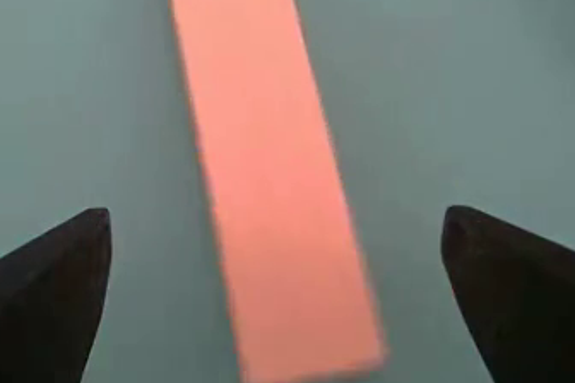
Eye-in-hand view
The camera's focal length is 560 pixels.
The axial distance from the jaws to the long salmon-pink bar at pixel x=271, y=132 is 1.0 in.
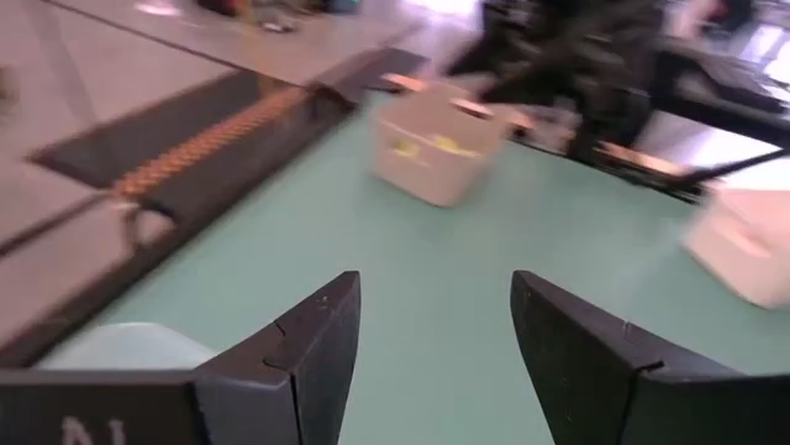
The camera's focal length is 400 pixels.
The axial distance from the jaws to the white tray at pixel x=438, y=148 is 14.0 in.
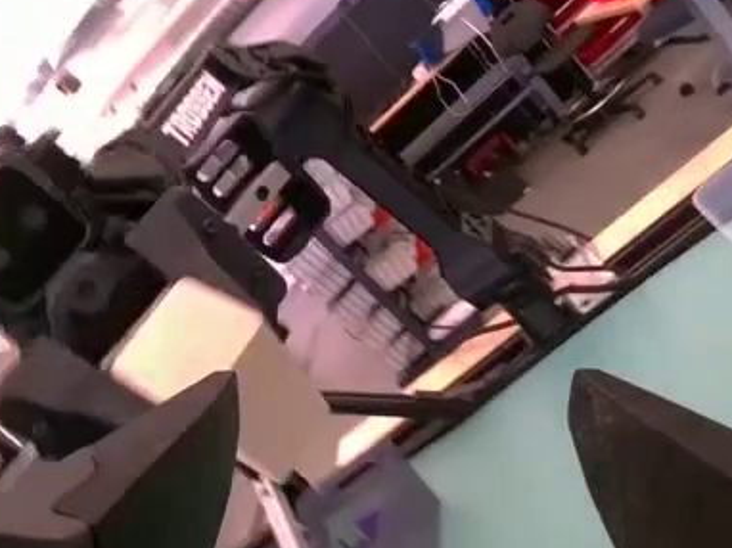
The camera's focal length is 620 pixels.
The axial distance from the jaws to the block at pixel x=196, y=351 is 1.9 in.
